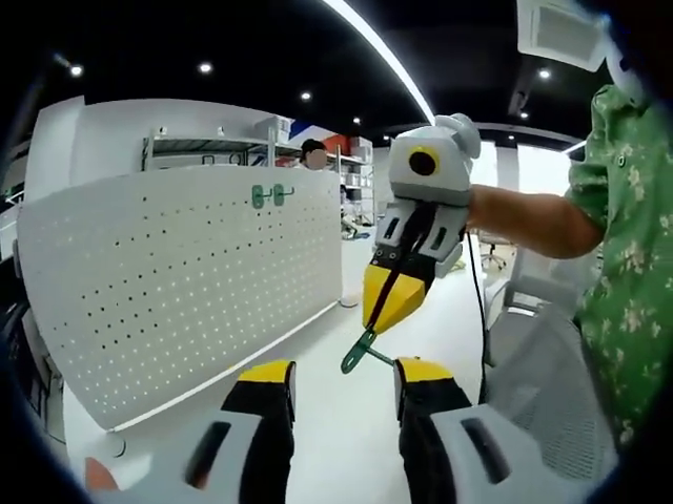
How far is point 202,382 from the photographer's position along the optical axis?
0.298m

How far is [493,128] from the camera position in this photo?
3292 mm

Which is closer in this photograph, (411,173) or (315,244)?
(411,173)

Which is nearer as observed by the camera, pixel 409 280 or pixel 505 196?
pixel 409 280

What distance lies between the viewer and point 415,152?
155mm

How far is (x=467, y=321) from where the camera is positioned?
49.5 centimetres

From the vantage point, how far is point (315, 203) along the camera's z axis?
0.513 m

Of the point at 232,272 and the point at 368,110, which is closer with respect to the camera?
the point at 232,272

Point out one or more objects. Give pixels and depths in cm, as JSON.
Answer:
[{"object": "board", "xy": [269, 194], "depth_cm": 39.7}]

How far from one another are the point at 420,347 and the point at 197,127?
3.138m

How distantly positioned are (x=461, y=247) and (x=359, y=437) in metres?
0.278

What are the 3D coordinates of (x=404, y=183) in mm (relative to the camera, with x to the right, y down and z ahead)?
(56, -67, 187)

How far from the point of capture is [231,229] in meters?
0.340

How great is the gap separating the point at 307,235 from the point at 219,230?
220 mm

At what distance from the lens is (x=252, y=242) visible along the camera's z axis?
1.250 feet

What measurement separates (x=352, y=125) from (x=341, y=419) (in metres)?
5.303

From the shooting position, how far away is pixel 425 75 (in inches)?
87.76

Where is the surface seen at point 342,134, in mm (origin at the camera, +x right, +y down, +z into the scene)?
(8, -2851, 4629)
